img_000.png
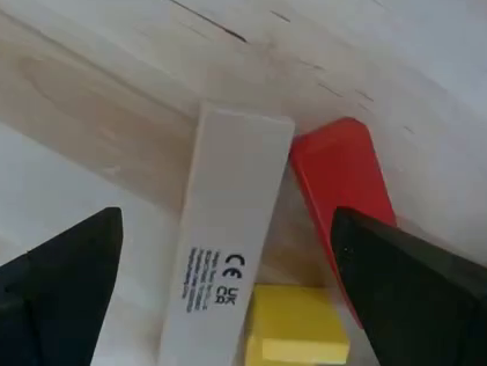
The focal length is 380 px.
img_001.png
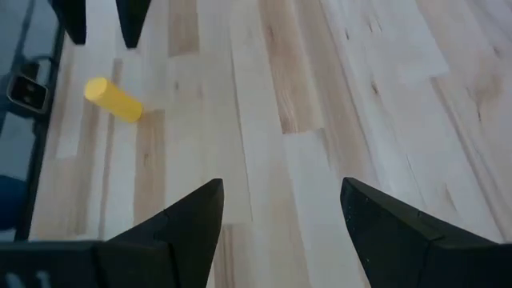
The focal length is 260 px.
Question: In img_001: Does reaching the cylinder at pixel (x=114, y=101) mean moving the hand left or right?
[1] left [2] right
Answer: [1]

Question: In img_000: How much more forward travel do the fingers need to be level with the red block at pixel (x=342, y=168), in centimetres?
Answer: 1.6 centimetres

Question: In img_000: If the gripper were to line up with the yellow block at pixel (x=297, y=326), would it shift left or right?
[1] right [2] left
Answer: [1]

